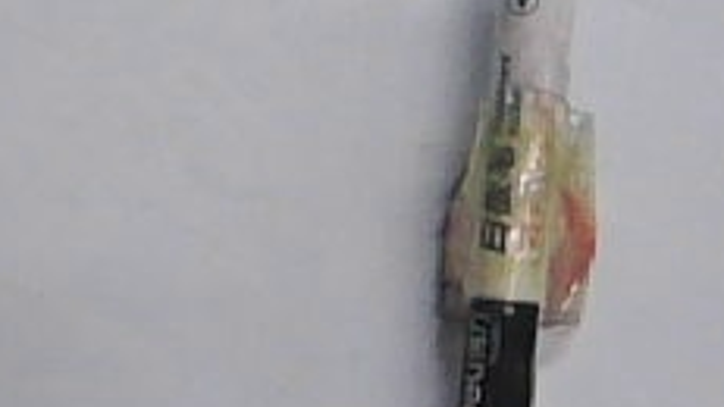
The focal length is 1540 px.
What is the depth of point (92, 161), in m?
0.309
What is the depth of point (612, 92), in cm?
32.1
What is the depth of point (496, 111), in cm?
29.2
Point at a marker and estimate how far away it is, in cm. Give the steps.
Position in the image: (521, 133)
Edge pixels: (475, 220), (556, 228)
Span in pixels = √((556 - 475)² + (228 - 220)²) = 81 px
Actual span ≈ 1.5 cm
Distance = focal length · actual span / span in pixels = 1540 · 1.5 / 81 = 28.5 cm
